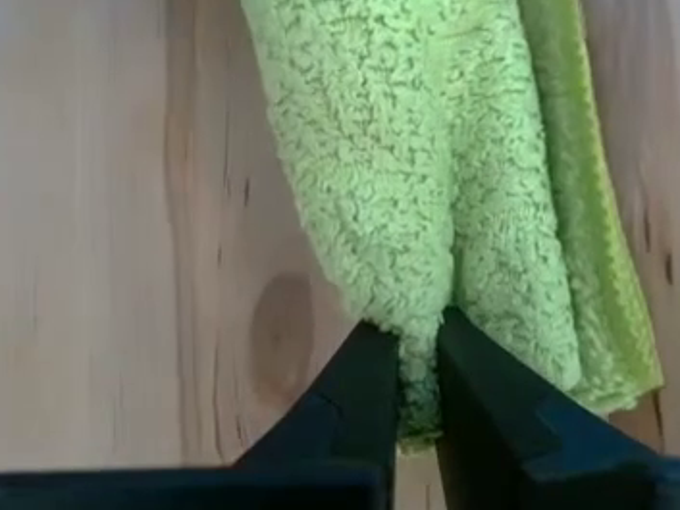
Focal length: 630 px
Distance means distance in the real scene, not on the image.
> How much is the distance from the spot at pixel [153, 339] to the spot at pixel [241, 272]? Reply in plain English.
The spot at pixel [153, 339] and the spot at pixel [241, 272] sit about 31 millimetres from each other.
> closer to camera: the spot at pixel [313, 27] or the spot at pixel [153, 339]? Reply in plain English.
Between the spot at pixel [153, 339] and the spot at pixel [313, 27], the nearer to the camera turns out to be the spot at pixel [313, 27].
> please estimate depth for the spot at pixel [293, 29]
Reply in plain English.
In camera coordinates, the spot at pixel [293, 29] has a depth of 104 millimetres.
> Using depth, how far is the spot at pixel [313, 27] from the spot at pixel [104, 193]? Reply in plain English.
Taking depth into account, the spot at pixel [313, 27] and the spot at pixel [104, 193] are 86 millimetres apart.
